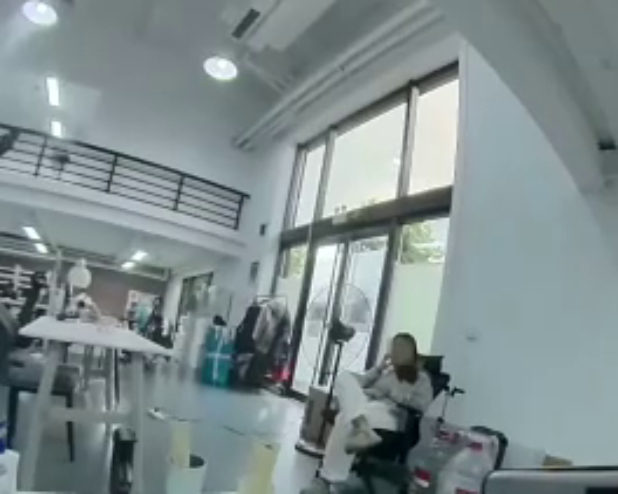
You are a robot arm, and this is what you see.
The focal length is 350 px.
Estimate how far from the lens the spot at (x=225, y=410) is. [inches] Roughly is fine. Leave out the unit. 127
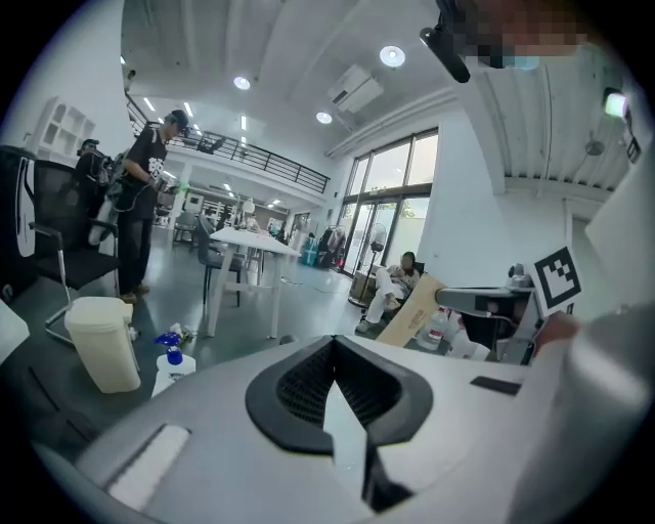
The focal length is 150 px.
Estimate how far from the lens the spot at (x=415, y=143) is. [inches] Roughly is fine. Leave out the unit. 125
